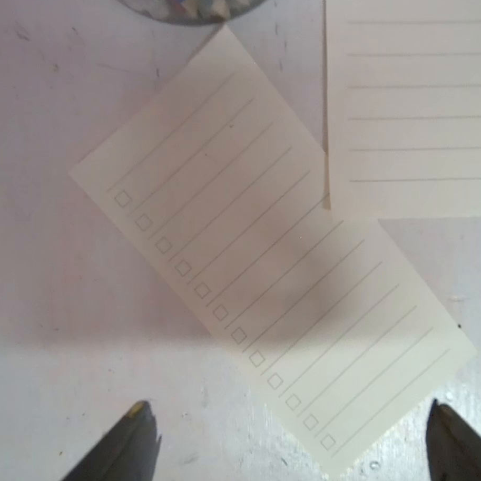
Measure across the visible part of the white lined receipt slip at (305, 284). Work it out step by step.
Physical size ≈ 13.9 cm
Endpoints: (150, 102), (409, 407)
Size in the image = √((409 - 150)² + (407 - 102)²) = 400 px
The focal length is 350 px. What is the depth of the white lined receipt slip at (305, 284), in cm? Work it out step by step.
Depth = focal length × physical size / size in the image = 350 × 13.9 / 400 = 12.2 cm
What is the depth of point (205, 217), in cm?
12.5
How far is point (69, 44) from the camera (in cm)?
11.9
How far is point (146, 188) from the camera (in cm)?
12.3
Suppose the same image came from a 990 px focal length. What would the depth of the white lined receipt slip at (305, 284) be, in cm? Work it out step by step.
Depth = focal length × physical size / size in the image = 990 × 13.9 / 400 = 34.4 cm
